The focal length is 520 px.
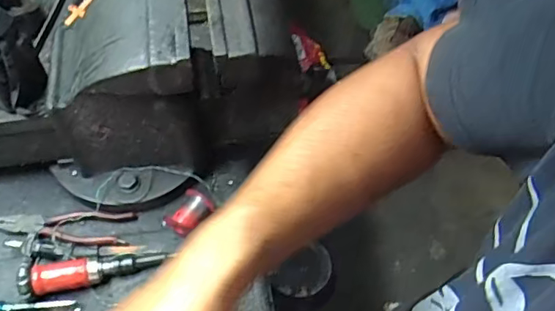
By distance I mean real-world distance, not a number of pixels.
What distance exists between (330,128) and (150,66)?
0.932 feet

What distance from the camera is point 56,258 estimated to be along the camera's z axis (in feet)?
2.330

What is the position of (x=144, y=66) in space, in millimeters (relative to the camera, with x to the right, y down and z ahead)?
(-147, -98, 574)

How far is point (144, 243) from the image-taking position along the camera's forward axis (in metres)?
0.738

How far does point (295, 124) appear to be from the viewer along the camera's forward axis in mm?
383

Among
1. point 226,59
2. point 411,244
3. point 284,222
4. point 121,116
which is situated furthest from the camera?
point 411,244

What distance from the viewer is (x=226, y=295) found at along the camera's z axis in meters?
0.307

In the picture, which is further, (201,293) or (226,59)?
(226,59)

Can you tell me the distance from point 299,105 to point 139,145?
9.36 inches

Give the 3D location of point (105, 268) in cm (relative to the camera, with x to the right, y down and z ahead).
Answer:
(-23.0, 15.1, 68.5)

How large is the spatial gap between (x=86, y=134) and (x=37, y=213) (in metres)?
0.159

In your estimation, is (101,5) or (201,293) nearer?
(201,293)

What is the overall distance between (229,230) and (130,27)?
14.96 inches

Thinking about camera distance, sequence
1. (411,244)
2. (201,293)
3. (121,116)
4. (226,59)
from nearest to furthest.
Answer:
(201,293)
(226,59)
(121,116)
(411,244)

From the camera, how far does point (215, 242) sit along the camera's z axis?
12.62 inches

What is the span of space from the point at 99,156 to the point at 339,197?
46.9cm

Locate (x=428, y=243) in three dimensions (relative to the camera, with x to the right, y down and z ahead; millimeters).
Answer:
(507, 296, 1723)

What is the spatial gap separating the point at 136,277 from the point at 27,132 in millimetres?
242

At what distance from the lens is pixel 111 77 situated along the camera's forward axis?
23.11 inches

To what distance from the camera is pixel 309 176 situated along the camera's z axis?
1.145 ft

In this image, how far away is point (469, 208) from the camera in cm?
171.1

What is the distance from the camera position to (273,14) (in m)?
0.683

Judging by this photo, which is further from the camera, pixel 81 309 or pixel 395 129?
pixel 81 309
